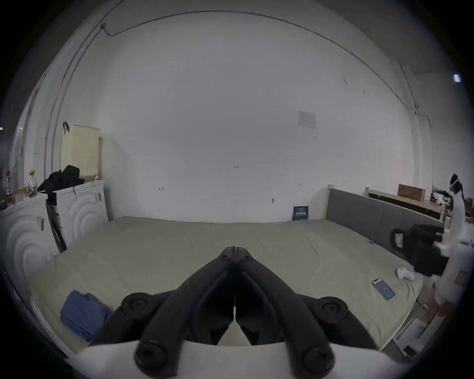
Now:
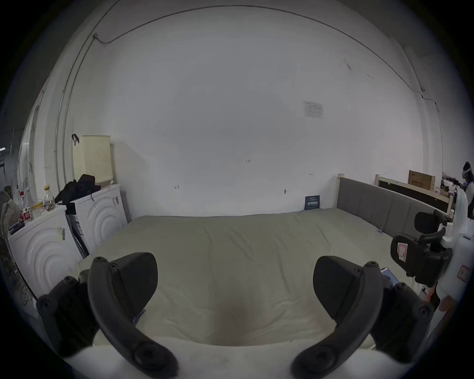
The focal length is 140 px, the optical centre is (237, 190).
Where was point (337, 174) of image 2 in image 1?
[327, 185]
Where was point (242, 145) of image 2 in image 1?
[232, 150]
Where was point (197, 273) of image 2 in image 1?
[174, 280]
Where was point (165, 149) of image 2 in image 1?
[153, 148]
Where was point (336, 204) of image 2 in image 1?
[325, 215]
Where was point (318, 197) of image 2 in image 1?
[306, 207]
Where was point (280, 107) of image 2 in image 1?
[273, 115]
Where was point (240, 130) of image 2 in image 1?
[231, 135]
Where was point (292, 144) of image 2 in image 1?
[283, 153]
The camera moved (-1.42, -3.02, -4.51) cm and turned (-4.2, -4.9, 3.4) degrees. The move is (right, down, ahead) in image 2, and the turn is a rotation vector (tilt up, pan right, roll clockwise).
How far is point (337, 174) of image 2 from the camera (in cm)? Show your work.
In image 1: (327, 185)
Lens distortion: too large to triangulate
Depth by eye ≈ 123.0 cm
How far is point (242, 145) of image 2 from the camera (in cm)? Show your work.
In image 1: (232, 150)
Lens distortion: small
Without the rotation = (232, 150) rotated by (4.2, 4.9, -3.4) degrees = (241, 139)
Parallax in y = 139 − 145 = -6 px, too small to triangulate
Depth by eye ≈ 113.6 cm
